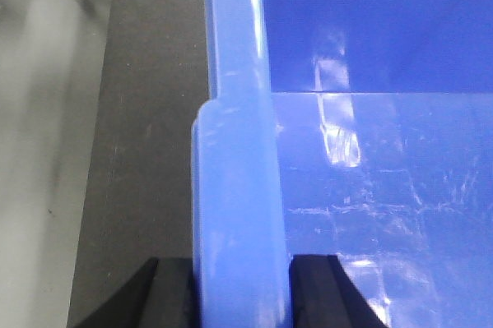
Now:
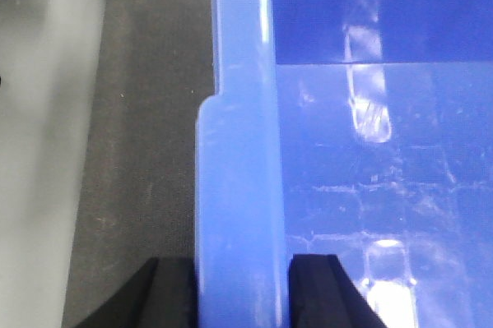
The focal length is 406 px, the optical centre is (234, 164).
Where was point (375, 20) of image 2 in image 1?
[342, 53]
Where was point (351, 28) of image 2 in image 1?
[320, 60]
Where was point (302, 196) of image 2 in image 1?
hidden
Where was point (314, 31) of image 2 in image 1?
[285, 61]
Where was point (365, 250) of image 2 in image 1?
hidden
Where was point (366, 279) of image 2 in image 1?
hidden
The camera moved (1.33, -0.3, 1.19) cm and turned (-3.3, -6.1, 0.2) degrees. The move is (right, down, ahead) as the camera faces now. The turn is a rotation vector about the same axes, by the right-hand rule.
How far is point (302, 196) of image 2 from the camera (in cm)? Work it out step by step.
In image 1: hidden, so can't triangulate
Depth: about 27.2 cm
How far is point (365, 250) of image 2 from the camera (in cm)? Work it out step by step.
In image 1: hidden, so can't triangulate
Depth: about 26.1 cm
